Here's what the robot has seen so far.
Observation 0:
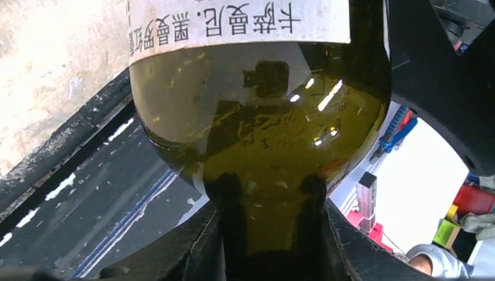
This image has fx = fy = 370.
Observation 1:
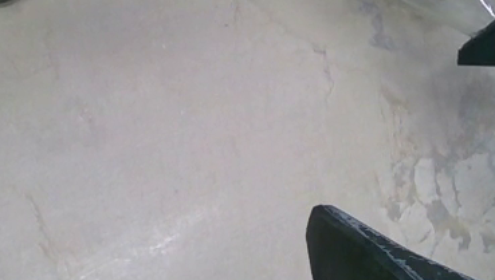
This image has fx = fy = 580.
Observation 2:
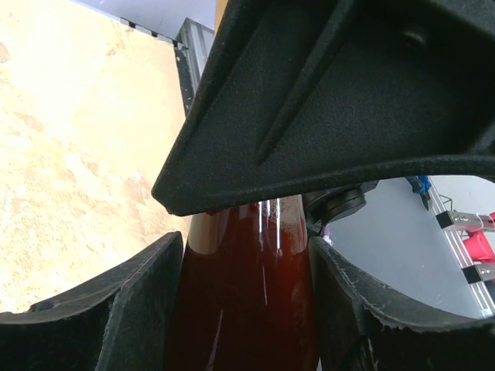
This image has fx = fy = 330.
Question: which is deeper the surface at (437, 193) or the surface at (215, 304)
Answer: The surface at (437, 193)

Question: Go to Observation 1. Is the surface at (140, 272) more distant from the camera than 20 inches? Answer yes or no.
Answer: No

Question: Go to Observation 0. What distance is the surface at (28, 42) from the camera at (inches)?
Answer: 7.1 inches

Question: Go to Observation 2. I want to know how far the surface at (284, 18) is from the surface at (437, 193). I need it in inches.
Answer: 28.2 inches

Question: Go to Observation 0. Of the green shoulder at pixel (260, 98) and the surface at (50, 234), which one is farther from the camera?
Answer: The surface at (50, 234)

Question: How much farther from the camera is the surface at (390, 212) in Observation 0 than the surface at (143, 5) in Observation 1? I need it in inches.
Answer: 22.0 inches

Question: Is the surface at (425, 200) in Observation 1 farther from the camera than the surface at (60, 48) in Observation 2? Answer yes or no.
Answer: Yes

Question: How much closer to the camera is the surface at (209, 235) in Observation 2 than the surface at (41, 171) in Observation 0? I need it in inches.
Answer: 4.3 inches

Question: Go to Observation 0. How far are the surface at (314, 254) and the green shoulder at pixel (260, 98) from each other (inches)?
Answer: 1.4 inches

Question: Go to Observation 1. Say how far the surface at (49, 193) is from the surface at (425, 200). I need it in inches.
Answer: 12.5 inches

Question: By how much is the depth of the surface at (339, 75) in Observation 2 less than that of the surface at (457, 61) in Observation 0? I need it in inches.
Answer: 2.4 inches

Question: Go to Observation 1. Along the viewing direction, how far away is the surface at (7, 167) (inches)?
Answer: 14.3 inches

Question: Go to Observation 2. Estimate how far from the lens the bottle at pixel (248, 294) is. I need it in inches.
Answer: 4.0 inches

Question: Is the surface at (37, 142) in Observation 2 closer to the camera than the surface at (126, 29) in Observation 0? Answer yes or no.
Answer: No

